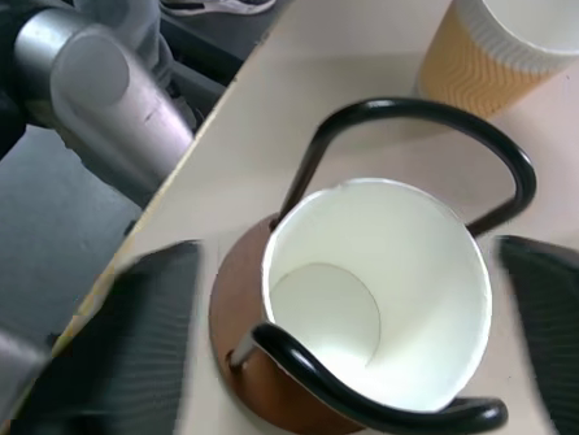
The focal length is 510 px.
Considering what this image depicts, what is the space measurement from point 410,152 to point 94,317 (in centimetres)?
23.7

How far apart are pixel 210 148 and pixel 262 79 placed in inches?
2.06

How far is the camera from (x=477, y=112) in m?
0.28

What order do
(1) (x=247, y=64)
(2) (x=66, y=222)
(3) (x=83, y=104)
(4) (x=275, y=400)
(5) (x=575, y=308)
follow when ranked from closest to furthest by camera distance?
(5) (x=575, y=308)
(4) (x=275, y=400)
(1) (x=247, y=64)
(3) (x=83, y=104)
(2) (x=66, y=222)

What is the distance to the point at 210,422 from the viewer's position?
225mm

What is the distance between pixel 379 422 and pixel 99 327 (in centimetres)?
7.5

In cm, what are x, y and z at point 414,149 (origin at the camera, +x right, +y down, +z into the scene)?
(7.1, -3.8, 28.6)

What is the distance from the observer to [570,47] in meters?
0.24

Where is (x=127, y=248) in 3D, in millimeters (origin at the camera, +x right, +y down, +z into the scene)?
(-76, 15, 242)

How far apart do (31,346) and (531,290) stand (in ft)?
1.35

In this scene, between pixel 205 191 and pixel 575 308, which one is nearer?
pixel 575 308

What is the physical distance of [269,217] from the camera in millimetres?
253

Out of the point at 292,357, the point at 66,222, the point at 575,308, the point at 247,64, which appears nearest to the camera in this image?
the point at 575,308

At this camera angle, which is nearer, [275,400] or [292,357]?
[292,357]

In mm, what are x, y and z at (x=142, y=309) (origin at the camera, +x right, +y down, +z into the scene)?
(-21, 13, 75)

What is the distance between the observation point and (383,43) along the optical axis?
0.31m

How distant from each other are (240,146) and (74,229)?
35.46 inches

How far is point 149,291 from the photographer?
0.08m

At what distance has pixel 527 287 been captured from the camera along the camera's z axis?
9.2 centimetres

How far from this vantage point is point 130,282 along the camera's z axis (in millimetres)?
82

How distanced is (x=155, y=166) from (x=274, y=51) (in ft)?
0.62

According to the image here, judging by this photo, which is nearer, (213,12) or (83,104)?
(83,104)

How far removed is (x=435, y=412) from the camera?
0.407 feet
